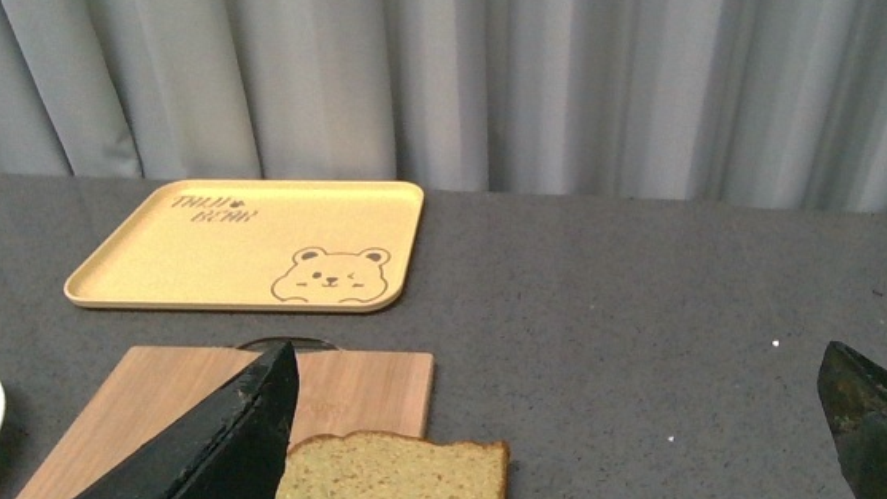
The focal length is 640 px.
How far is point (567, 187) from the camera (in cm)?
76.1
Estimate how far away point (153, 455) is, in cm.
7.3
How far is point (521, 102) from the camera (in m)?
0.737
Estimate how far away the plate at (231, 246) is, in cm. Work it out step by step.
Actual span ≈ 31.2 cm
Opposite edges: (104, 243), (412, 247)
Apparent span = √((412 - 104)² + (247 - 243)²) = 308 px
Depth = focal length · actual span / apparent span = 640 · 31.2 / 308 = 64.8 cm
